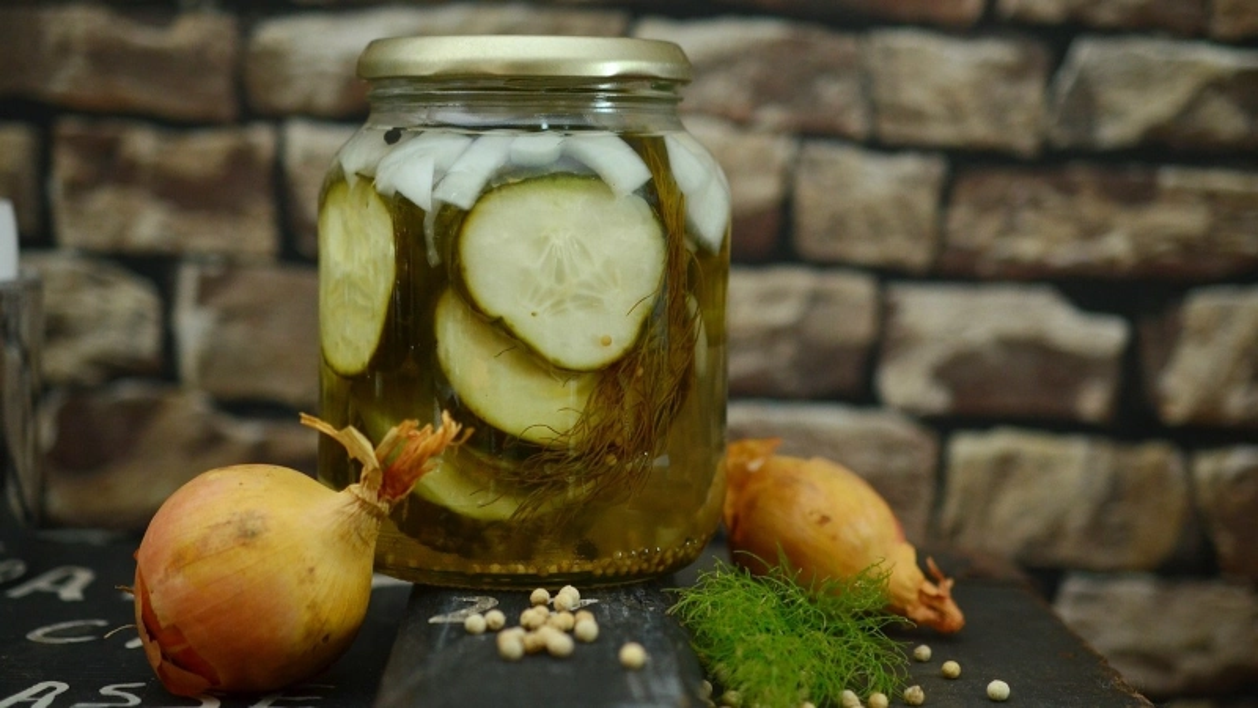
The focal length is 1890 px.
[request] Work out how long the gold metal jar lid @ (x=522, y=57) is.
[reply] 8.4 centimetres
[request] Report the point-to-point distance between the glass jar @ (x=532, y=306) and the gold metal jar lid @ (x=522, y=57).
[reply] 6.2 centimetres
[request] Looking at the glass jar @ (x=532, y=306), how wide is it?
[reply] 10.4 centimetres
